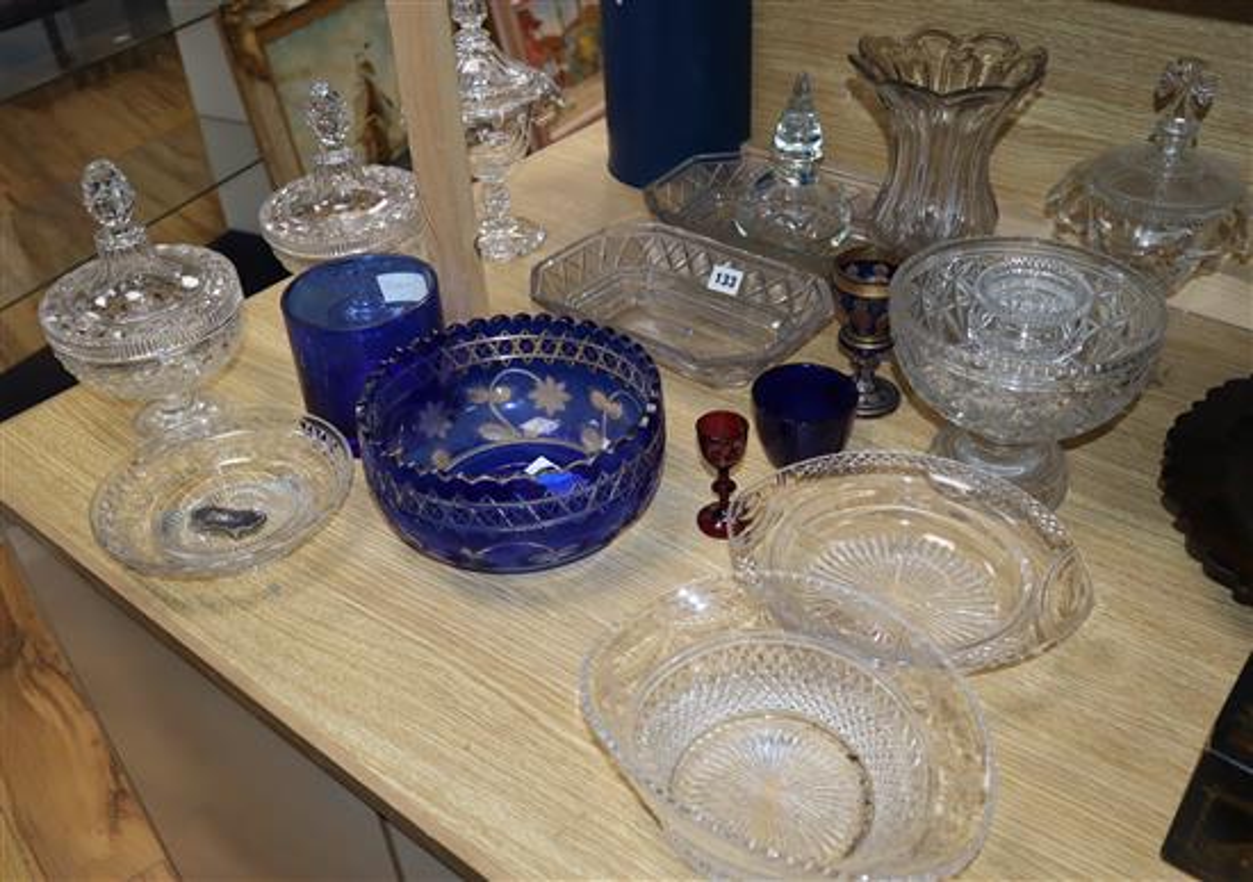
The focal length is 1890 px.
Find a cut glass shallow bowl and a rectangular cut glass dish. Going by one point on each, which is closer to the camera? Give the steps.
Cut glass shallow bowl: pixel (916, 552), depth ≈ 126.8 cm
Rectangular cut glass dish: pixel (686, 299), depth ≈ 153.2 cm
Compare the depths: 126.8 < 153.2
Closer: cut glass shallow bowl
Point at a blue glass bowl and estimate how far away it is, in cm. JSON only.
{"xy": [513, 441], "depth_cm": 135.9}
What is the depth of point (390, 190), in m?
1.56
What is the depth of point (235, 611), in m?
1.25
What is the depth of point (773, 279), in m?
1.50
